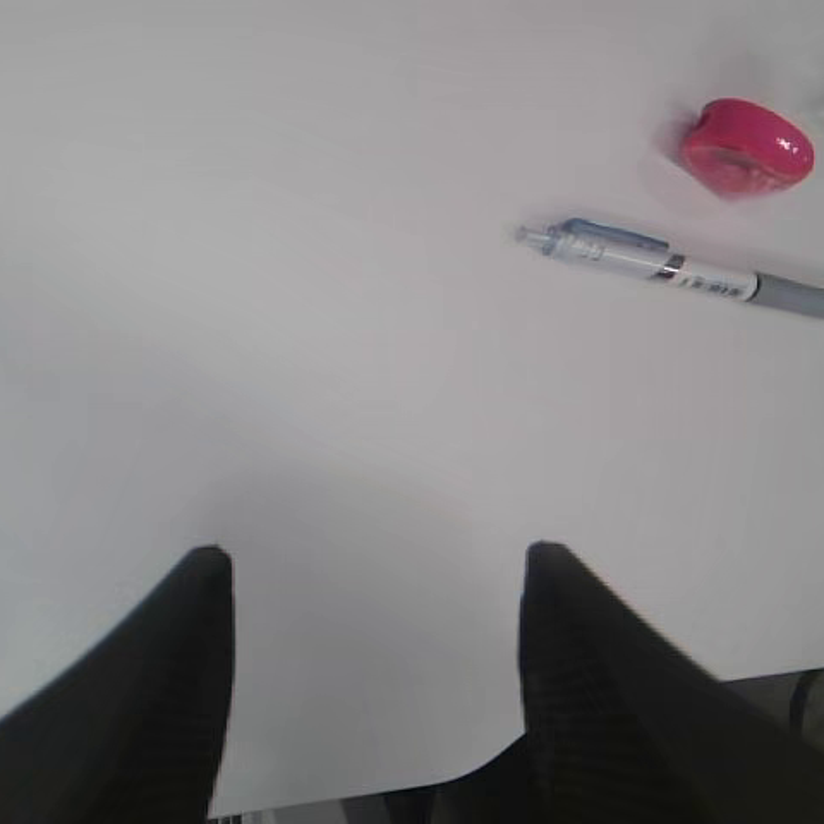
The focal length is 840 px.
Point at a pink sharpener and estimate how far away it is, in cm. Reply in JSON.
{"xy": [742, 146], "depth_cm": 29.2}
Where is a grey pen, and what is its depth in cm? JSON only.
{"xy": [574, 241], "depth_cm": 30.4}
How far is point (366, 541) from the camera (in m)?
0.31
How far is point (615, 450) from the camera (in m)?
0.33
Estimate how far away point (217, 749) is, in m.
0.11
